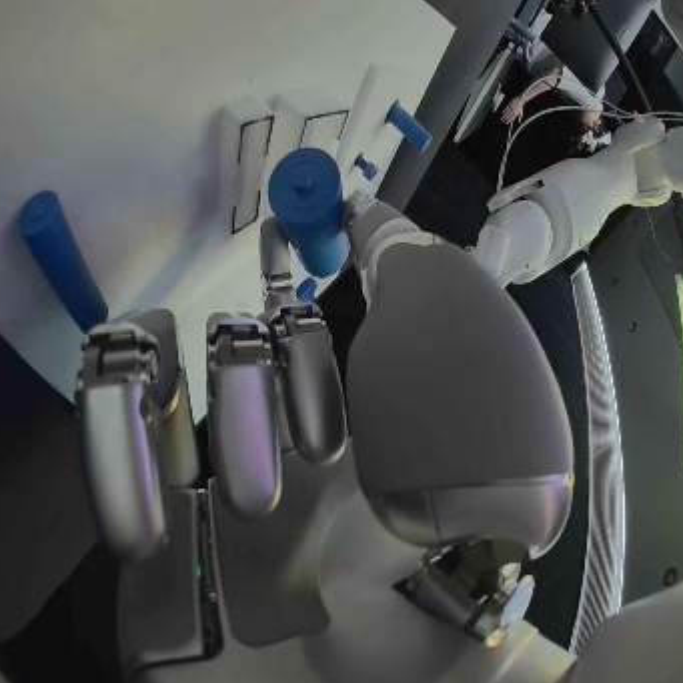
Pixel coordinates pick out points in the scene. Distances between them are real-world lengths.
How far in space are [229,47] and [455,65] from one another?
378 millimetres

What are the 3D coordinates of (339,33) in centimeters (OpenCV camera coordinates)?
(-0.2, -12.6, 10.1)

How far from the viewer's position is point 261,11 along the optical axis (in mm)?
66

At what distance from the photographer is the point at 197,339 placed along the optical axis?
195mm

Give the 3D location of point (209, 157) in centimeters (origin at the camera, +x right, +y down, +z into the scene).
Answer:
(-5.9, -6.3, 9.8)

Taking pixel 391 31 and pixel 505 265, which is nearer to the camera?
pixel 391 31

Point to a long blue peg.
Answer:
[63,257]

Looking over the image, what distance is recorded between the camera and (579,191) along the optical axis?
24.9 centimetres

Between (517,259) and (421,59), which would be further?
(517,259)

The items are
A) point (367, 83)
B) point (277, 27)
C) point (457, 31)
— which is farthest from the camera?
point (457, 31)

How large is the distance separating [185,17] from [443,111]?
1.600 feet

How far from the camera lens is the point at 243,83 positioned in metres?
0.085

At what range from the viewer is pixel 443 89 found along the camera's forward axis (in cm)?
31.4

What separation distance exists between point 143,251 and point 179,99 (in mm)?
57

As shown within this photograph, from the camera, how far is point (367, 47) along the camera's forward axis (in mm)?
123

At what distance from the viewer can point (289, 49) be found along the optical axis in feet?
0.290

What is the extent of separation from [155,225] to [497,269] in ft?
1.066

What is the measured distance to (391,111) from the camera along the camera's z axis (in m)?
0.194
